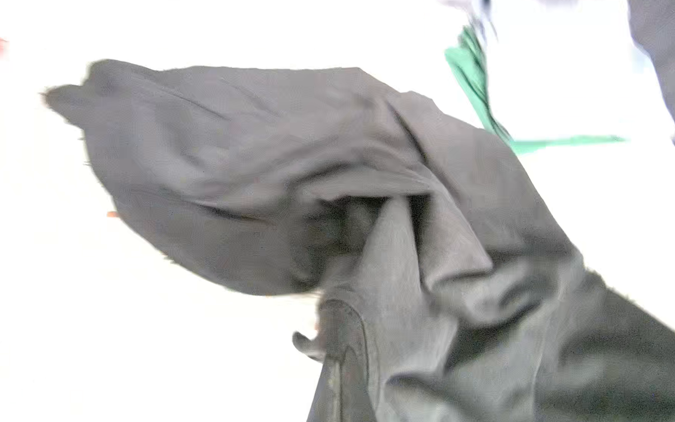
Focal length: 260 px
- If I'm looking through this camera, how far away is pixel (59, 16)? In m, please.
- Pixel (59, 16) sits about 0.322m away.
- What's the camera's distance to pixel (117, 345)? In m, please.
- Approximately 0.209m.
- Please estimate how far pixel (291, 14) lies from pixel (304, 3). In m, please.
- I'd say 0.033m.
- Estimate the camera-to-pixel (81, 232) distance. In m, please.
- 0.236m, roughly.
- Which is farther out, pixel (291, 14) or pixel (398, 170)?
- Pixel (291, 14) is further away.
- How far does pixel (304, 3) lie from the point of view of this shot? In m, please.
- It's roughly 0.401m from the lens.
